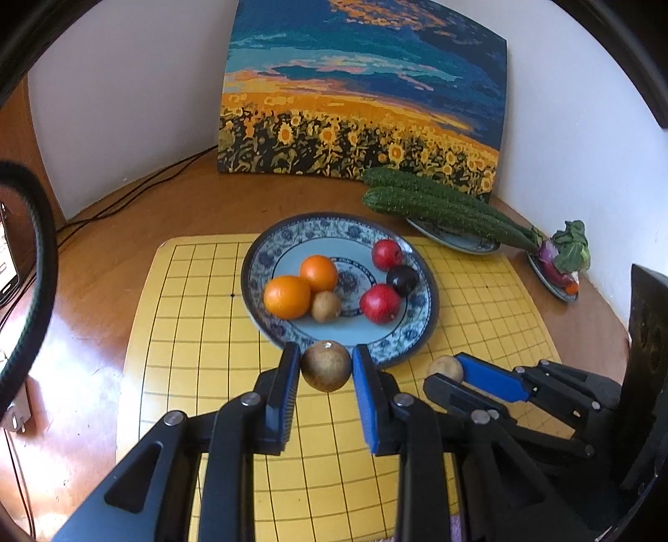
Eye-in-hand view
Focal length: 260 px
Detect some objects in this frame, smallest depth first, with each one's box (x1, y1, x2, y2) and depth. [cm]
yellow go board: [116, 235, 572, 542]; 17.5 cm
orange fruit: [263, 276, 311, 319]; 17.7 cm
red radish: [359, 284, 401, 324]; 18.8 cm
orange fruit: [299, 255, 338, 294]; 19.8 cm
dark purple plum: [386, 264, 420, 298]; 21.3 cm
red radish: [372, 239, 402, 272]; 22.6 cm
green cucumber: [362, 186, 539, 253]; 26.3 cm
blue patterned plate: [241, 213, 439, 367]; 26.5 cm
green cucumber: [362, 167, 536, 242]; 29.9 cm
small oval plate: [406, 219, 500, 255]; 30.1 cm

